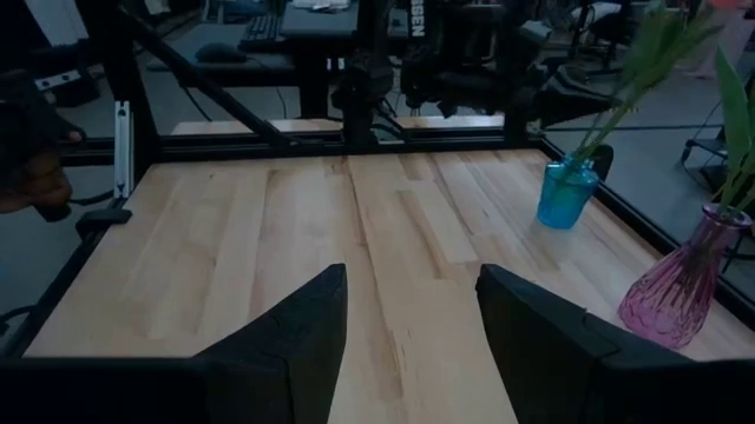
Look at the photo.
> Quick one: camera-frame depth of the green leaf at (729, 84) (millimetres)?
approximately 307 mm
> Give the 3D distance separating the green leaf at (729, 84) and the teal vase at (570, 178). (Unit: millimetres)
approximately 206 mm
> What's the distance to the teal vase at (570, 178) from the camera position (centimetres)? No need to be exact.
approximately 50 cm
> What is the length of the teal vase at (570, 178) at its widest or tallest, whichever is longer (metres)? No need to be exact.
approximately 0.10 m
